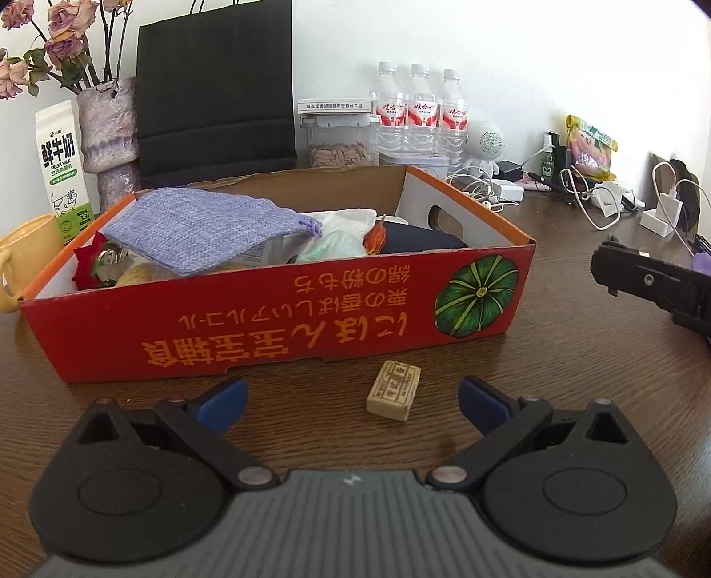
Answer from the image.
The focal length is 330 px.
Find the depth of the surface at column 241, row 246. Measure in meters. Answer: Somewhere near 0.166 meters.
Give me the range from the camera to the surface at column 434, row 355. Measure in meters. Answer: The camera is 0.203 meters from the surface at column 434, row 355.
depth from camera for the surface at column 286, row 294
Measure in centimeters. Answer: It's roughly 15.9 centimeters from the lens.
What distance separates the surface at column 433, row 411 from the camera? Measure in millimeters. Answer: Depth: 166 millimeters.
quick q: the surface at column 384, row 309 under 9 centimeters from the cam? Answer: no
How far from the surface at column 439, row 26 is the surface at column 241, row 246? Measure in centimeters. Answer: 61.2 centimeters
